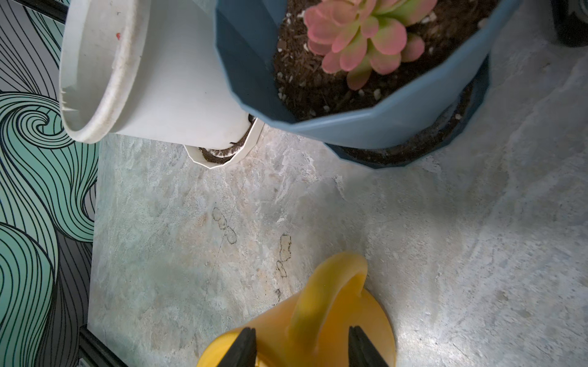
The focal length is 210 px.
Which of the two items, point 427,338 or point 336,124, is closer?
point 336,124

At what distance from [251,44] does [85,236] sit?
2.352ft

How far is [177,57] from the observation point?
158mm

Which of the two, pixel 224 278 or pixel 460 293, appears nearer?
pixel 460 293

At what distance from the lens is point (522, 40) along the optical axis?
13.2cm

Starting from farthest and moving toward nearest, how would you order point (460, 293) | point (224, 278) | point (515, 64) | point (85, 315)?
point (85, 315), point (224, 278), point (460, 293), point (515, 64)

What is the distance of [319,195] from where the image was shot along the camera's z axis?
0.214m

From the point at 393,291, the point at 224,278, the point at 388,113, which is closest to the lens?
the point at 388,113

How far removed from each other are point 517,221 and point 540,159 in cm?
4.0

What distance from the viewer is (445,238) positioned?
16.2 centimetres

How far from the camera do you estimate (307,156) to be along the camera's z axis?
8.56 inches

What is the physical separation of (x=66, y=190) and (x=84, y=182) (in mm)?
38

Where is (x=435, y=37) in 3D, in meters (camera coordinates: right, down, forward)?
(0.067, -0.066, 0.102)

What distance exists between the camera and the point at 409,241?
175mm

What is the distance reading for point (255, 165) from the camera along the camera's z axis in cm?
25.4

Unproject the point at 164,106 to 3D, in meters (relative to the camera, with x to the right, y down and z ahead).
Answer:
(-0.111, -0.058, 0.170)

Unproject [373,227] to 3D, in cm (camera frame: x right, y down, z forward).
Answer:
(6.8, 4.0, 18.9)

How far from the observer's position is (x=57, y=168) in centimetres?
50.5

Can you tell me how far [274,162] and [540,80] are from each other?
0.215 metres

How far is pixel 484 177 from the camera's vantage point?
0.484 feet

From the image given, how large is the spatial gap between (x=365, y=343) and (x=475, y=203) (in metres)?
0.133

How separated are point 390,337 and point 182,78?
0.269 m

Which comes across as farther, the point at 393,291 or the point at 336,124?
the point at 393,291
